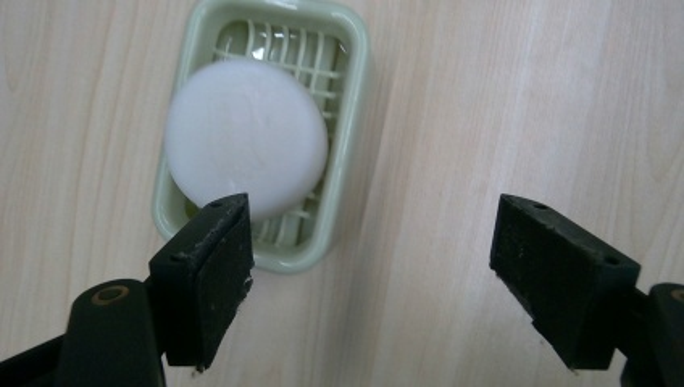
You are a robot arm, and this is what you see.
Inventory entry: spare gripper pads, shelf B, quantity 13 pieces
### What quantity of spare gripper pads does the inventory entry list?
13 pieces

### What depth does the camera see the pale green slatted dish at [347, 152] at, in centimetres? Just the number.
15.4

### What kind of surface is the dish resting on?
A light wood-grain surface

### Depth ordering question: pixel [567, 170] in front of the round white soap at [246, 137] relative to the camera?
no

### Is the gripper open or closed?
The gripper is open.

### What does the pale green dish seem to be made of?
Plastic

